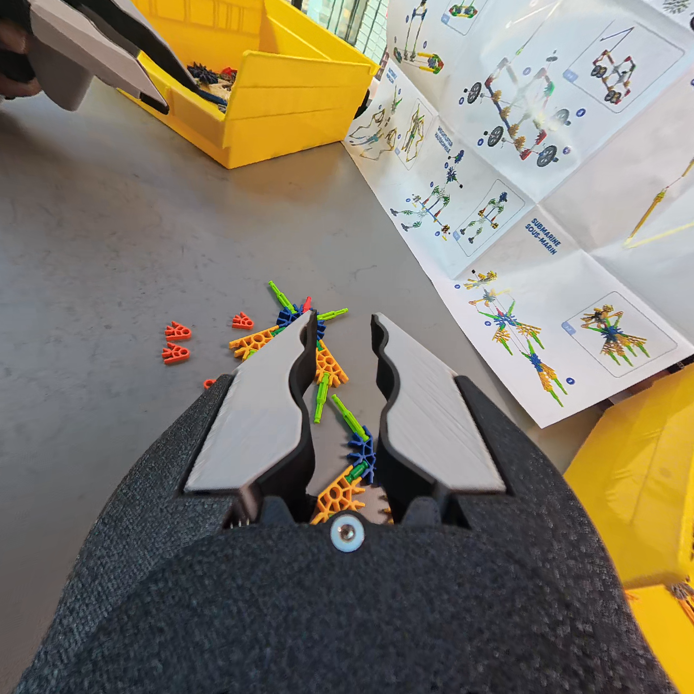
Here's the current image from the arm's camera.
Tell me the distance from the viewpoint to the surface at (501, 467). (Unit: cm)
6.7 centimetres or so.
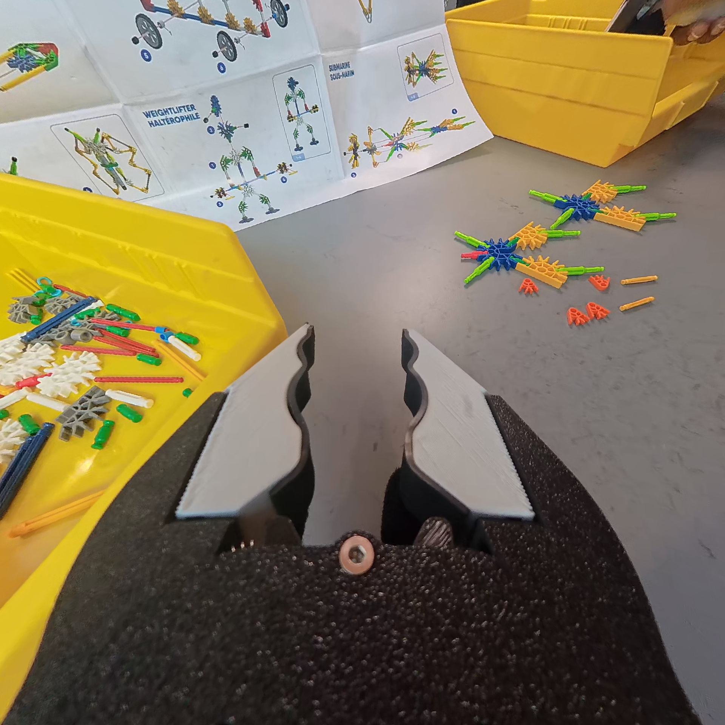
Tell me the distance from the viewpoint to the surface at (360, 435). (Unit: cm)
18.2 centimetres or so.
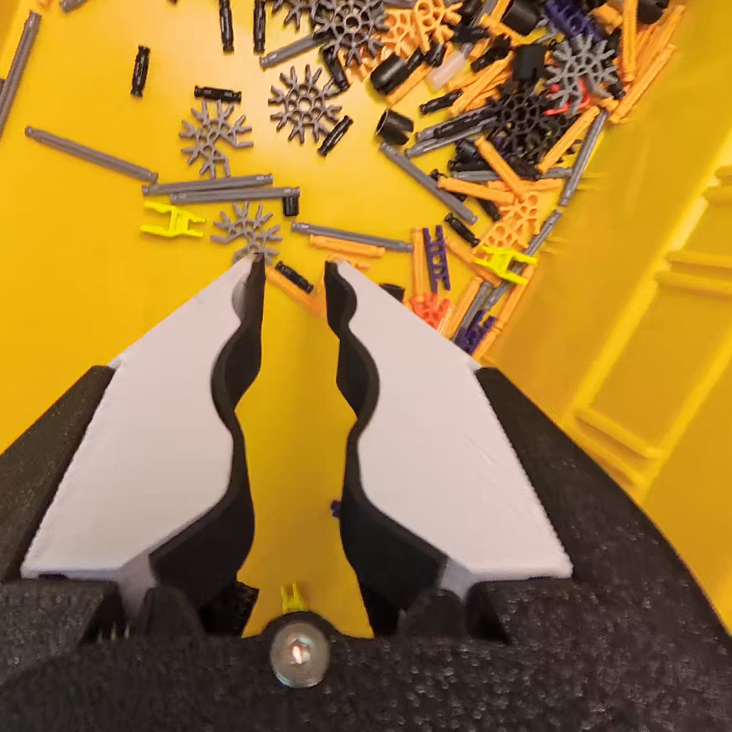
Tell me the distance from the viewpoint to the surface at (640, 37). (Unit: cm)
16.9 centimetres or so.
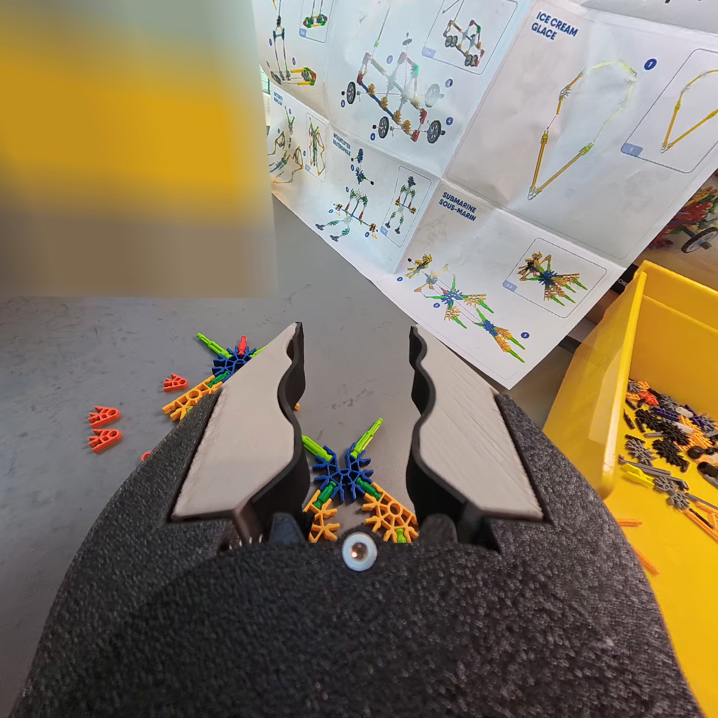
Tell me the distance from the viewpoint to the surface at (512, 26). (Unit: cm)
25.2 centimetres or so.
